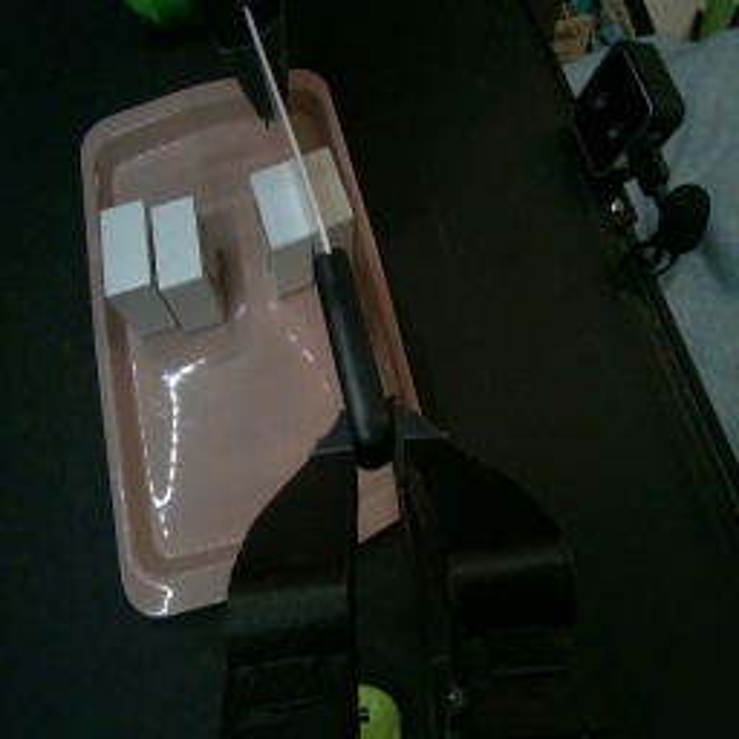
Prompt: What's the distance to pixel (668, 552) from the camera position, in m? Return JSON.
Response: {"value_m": 0.226}

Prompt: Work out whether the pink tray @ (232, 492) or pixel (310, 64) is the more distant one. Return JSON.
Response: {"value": "pixel (310, 64)"}

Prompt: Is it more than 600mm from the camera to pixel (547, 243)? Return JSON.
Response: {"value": false}

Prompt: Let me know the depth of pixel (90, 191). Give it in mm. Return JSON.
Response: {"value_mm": 252}

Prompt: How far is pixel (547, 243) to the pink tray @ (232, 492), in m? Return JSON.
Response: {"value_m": 0.206}

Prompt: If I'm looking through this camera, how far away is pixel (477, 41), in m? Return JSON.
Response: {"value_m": 0.308}

